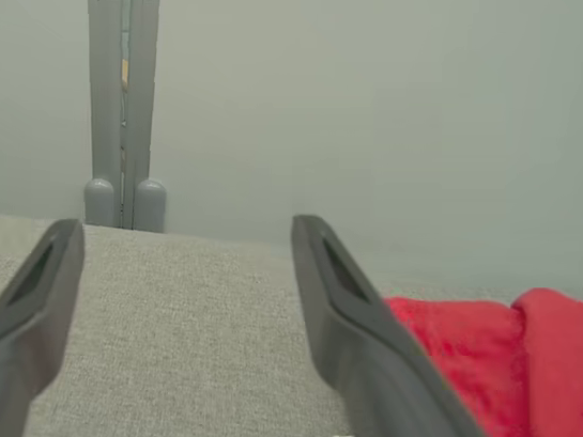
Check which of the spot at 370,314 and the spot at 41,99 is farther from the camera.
the spot at 41,99
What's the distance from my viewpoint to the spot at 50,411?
0.225 metres
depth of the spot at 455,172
0.708 metres
